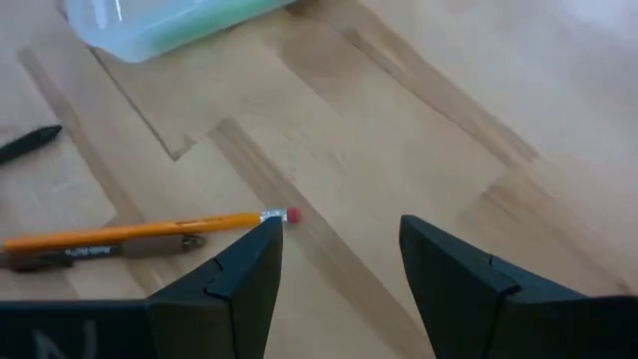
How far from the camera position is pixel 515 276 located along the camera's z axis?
65 millimetres

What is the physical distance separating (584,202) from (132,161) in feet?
0.794

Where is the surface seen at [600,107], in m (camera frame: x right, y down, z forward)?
(0.140, -0.036, 0.159)

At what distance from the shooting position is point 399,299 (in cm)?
15.4

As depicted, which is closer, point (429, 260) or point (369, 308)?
point (429, 260)

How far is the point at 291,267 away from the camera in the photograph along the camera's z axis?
0.541 ft

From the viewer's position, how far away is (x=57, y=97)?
8.41 inches

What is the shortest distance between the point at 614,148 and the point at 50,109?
32.6 cm

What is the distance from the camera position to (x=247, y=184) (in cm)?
17.9

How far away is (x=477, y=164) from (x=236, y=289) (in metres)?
0.142

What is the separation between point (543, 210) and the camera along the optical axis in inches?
6.01

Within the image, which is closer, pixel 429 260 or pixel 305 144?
pixel 429 260

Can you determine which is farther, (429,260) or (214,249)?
(214,249)

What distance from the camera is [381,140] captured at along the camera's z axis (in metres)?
0.173

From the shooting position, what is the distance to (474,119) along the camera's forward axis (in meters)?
0.168

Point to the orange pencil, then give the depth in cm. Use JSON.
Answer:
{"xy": [140, 232], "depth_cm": 17.8}

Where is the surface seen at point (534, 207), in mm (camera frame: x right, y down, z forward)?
(104, 13, 154)

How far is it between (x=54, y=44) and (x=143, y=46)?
0.075 meters
